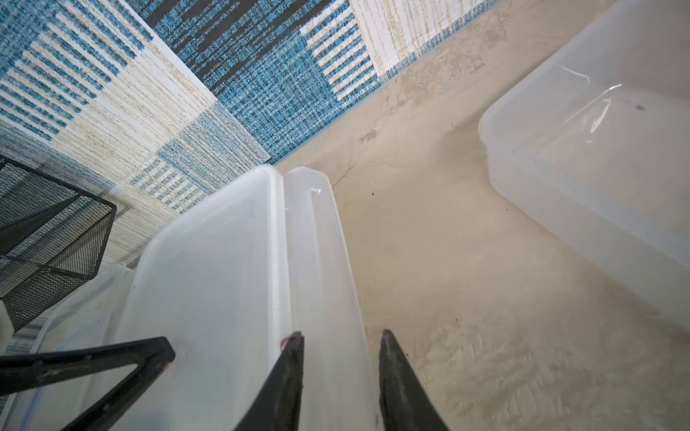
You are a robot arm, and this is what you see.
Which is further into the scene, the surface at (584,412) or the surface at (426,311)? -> the surface at (426,311)
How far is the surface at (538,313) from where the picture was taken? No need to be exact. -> 0.16m
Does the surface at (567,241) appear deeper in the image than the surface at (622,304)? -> yes
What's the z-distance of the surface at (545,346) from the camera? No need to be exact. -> 0.15m
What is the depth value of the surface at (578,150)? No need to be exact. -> 0.20m
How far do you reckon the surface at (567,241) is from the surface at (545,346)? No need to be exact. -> 0.07m
